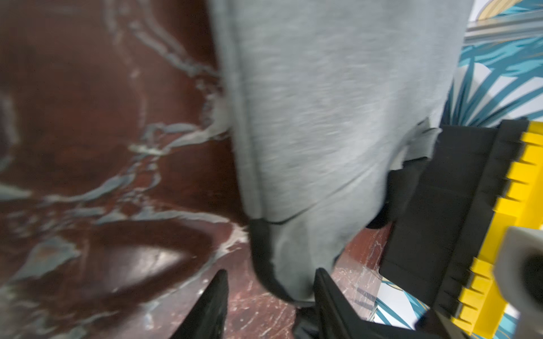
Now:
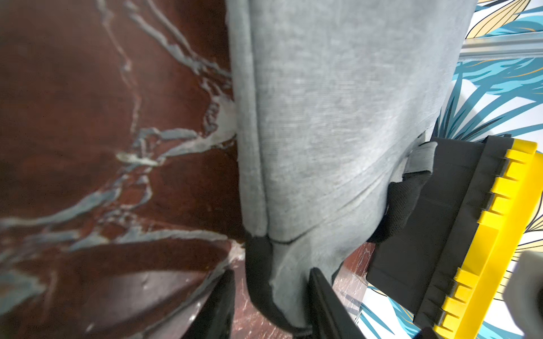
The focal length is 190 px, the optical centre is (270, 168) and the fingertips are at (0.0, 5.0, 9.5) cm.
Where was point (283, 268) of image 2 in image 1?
[281, 247]
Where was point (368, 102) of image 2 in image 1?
[347, 99]
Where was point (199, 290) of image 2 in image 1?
[206, 267]
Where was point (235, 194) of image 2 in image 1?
[233, 181]
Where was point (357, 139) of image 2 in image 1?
[337, 132]
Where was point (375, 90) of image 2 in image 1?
[352, 88]
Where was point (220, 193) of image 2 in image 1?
[218, 180]
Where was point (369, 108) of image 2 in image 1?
[348, 104]
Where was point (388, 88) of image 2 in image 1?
[366, 85]
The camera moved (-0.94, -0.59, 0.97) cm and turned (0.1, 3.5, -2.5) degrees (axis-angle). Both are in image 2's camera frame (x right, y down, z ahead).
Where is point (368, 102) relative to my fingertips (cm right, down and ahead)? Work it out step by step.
Same point in image 1: (347, 99)
Lens distortion: small
Corrected for the turn = (347, 99) rotated by (-0.1, -3.5, 2.5) degrees = (337, 104)
Shift in x = 337 − 368 = -31 px
Pixels from centre = 337 − 270 = 67 px
Depth = (focal length × move right − pixels from centre × move ahead) / shift = (190 × (-0.94) − 67 × 0.97) / (-31) = (-178.6 − 64.99) / (-31) = -243.59 / (-31) = 7.9 cm
Right of the camera = (x − centre x) × depth / focal length = (368 − 270) × 7.9 / 190 = 4.1 cm
Down from the camera = (y − centre y) × depth / focal length = (102 − 168) × 7.9 / 190 = -2.7 cm
Offset = (right, down, depth) − fingertips = (4.1, -2.7, 7.9) − (0.0, 5.0, 9.5) = (4.1, -7.7, -1.6) cm
Between the fingers? no
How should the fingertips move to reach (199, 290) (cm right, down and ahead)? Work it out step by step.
Same point in image 1: (206, 267)
Lens distortion: small
Corrected for the turn = (206, 267) rotated by (-0.1, -3.5, 2.5) degrees = (188, 267)
Shift in y = 267 − 290 = -23 px
Pixels from centre = 267 − 168 = 99 px
Depth = (focal length × move down − pixels from centre × move ahead) / shift = (190 × (-0.59) − 99 × 0.97) / (-23) = (-112.1 − 96.03) / (-23) = -208.13 / (-23) = 9.0 cm
Right of the camera ≈ -3.4 cm
Down from the camera ≈ 5.4 cm
Offset = (right, down, depth) − fingertips = (-3.4, 5.4, 9.0) − (0.0, 5.0, 9.5) = (-3.4, 0.4, -0.5) cm
Between the fingers? maybe
